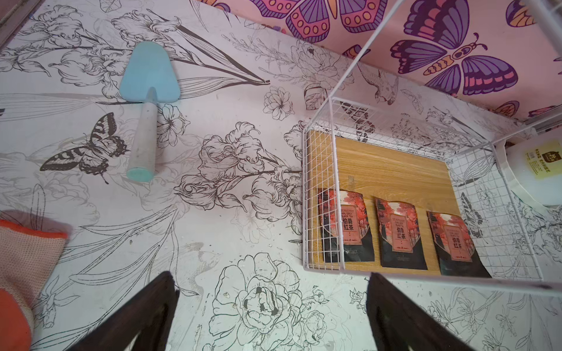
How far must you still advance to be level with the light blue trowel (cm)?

22.8 cm

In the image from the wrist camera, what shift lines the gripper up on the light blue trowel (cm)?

16.7 cm to the left; 6.5 cm up

